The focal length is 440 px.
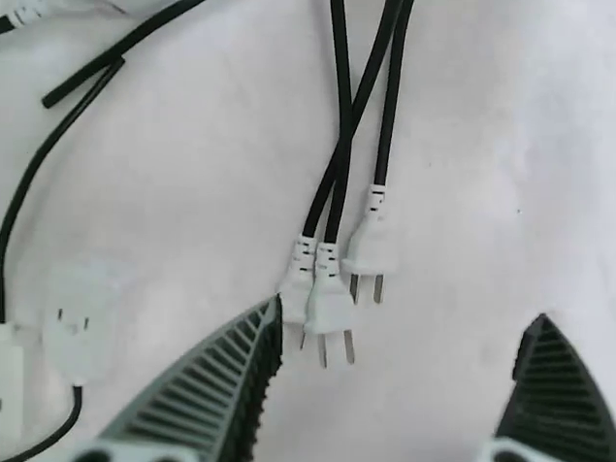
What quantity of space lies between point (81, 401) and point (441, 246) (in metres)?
0.18

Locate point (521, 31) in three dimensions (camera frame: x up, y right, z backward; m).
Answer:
(0.069, 0.074, -0.155)

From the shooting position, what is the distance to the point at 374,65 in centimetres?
15.6

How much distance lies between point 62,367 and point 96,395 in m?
0.02

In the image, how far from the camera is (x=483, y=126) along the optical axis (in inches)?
6.56

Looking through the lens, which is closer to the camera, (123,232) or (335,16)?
(335,16)

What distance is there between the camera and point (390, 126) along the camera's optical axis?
16.4cm

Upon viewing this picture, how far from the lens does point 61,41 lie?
0.503ft

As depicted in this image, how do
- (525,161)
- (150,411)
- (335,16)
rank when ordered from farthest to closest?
(525,161), (335,16), (150,411)

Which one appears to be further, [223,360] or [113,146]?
[113,146]

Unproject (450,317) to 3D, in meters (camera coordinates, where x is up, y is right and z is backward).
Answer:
(-0.038, 0.063, -0.198)

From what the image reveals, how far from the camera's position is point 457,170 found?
17.3cm

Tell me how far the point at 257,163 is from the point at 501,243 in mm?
105

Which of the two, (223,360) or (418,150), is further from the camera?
(418,150)

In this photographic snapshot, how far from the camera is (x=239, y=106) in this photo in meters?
0.16

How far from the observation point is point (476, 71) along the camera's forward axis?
6.27 inches

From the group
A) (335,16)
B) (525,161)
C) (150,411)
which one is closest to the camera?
(150,411)

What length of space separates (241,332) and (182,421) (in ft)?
0.09

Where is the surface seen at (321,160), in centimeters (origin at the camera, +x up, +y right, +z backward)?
(2.7, 0.5, -16.9)

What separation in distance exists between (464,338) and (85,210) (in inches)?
6.75

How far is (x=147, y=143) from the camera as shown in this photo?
0.17 meters

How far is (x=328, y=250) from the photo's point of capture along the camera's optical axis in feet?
0.60

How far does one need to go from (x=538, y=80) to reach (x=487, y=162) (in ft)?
0.11
